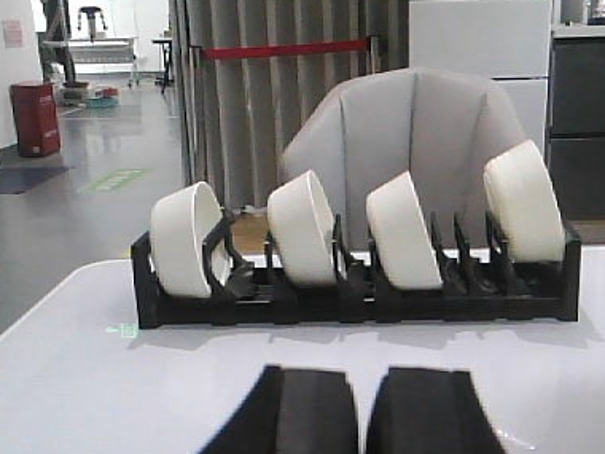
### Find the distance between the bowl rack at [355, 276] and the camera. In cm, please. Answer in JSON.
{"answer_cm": 78}

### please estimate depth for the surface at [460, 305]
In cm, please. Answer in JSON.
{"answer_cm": 71}

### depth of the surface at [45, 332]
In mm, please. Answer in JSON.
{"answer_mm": 744}

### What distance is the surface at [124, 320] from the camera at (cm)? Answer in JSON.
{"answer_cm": 76}

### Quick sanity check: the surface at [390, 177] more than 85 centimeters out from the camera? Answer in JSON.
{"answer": true}

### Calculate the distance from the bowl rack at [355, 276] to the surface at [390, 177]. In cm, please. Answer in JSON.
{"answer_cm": 93}

